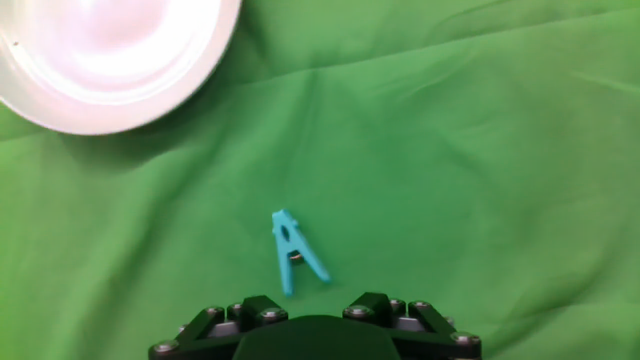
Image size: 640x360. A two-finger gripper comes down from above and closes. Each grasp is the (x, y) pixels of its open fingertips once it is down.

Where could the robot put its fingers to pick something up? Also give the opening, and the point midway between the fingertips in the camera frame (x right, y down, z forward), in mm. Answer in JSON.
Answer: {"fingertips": [[263, 255], [333, 244]], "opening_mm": 47, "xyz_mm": [-16, 49, 300]}

